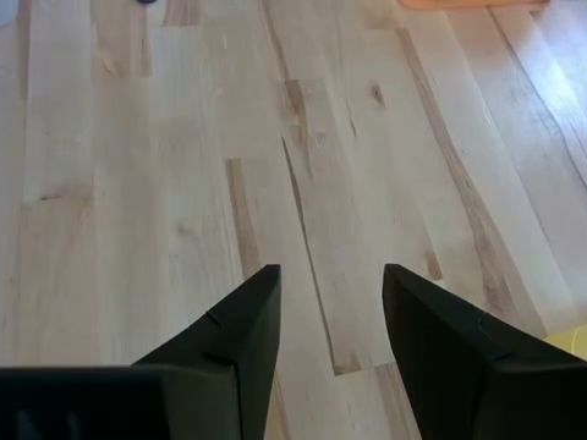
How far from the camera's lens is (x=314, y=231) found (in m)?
0.27

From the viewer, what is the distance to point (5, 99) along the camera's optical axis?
28.5 centimetres

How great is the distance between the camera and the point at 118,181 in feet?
0.89

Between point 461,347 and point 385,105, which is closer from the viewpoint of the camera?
point 461,347

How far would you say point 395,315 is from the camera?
0.313ft

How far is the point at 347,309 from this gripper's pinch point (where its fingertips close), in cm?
15.1

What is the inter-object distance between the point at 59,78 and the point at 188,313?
201mm

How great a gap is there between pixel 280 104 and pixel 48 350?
0.728ft

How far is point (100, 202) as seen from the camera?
26.4 cm

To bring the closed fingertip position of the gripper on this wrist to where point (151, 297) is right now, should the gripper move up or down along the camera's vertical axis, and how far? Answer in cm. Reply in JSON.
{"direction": "down", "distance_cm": 2.9}

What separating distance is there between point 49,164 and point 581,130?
16.21 inches

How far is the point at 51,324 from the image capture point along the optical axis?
0.23 metres

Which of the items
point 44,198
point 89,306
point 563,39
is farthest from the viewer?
point 563,39

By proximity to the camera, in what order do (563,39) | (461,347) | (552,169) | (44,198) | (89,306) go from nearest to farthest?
(461,347)
(89,306)
(44,198)
(552,169)
(563,39)

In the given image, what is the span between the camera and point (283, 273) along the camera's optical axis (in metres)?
0.26

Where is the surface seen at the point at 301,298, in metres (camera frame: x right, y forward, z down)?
(0.005, 0.253, 0.050)

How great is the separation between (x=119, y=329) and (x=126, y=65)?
0.20 meters

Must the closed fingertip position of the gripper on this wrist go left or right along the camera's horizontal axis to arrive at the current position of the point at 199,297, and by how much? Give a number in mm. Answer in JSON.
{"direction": "left", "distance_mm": 71}

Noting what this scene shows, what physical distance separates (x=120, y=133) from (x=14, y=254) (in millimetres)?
103

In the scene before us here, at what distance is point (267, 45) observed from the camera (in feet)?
1.07

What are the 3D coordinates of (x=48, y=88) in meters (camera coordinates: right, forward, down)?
(-0.178, 0.292, -0.095)

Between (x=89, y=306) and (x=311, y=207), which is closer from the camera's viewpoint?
(x=89, y=306)

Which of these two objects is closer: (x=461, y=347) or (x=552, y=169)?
(x=461, y=347)

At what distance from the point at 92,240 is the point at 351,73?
0.23 metres

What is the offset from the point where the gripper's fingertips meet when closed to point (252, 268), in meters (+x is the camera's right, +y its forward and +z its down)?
(-0.040, 0.149, 0.013)

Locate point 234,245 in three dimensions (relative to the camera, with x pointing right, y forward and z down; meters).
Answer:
(-0.038, 0.262, 0.016)

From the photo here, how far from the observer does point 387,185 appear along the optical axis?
0.29 metres
